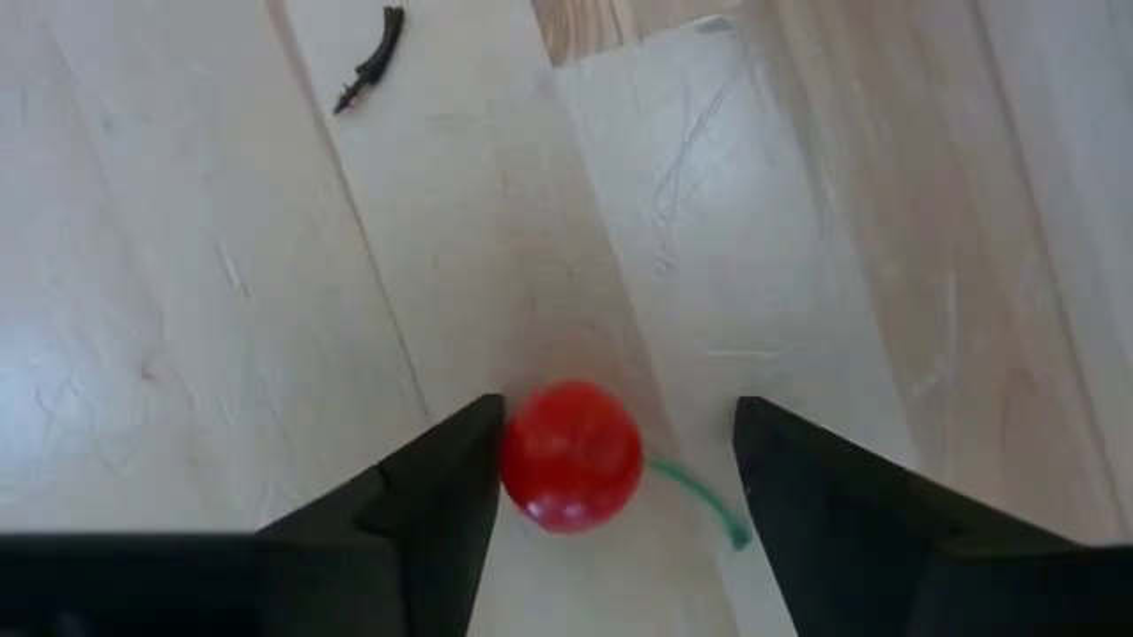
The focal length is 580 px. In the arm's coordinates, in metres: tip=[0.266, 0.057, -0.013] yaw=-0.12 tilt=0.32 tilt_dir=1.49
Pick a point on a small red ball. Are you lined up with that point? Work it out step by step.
Small red ball: at (572, 460)
Spot straight below the gripper: (623, 418)
Gap right in the picture ≈ -0.010 m
Gap up in the picture ≈ -0.004 m
Picture right, in the arm's axes = (cos(yaw), sin(yaw)) = (cos(-0.12), sin(-0.12)) = (0.993, -0.120)
Picture up, in the arm's axes = (-sin(yaw), cos(yaw)) = (0.120, 0.993)
Move = gap right · picture right + gap up · picture up = -0.010 · (0.993, -0.120) + (-0.004) · (0.120, 0.993) = (-0.010, -0.003) m
New position = tip + move = (0.266, 0.057) + (-0.010, -0.003) = (0.256, 0.054) m
Distance to move = √((-0.010)² + (-0.003)²) = 0.010 m
Lined up (within 0.02 m)? 0.010 < 0.02, so yes
